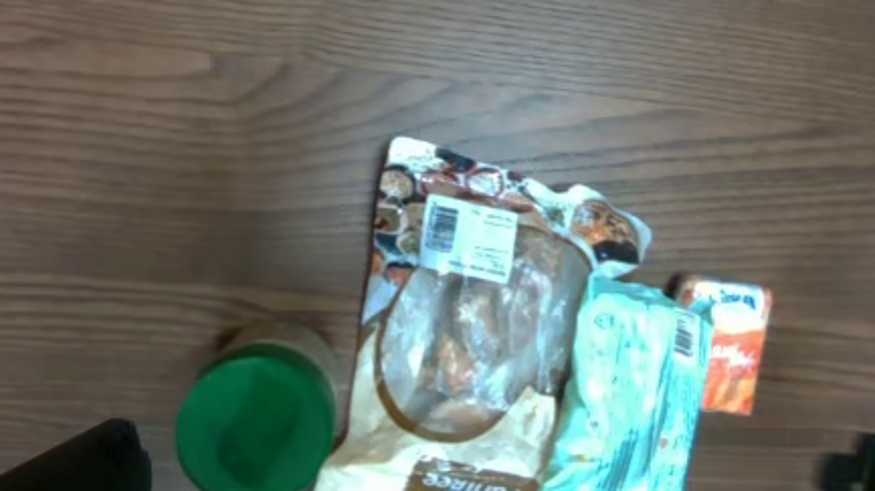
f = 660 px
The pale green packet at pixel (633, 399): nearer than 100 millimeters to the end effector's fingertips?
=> No.
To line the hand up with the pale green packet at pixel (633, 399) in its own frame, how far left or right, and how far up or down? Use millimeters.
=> Move 86 millimeters right and 161 millimeters down.
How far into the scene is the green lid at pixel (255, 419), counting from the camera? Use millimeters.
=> It's 277 millimeters away.
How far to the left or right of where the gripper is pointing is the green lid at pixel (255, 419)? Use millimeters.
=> Should be 91 millimeters left.
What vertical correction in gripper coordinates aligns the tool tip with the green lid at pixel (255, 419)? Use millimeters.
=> You'd move 122 millimeters down.
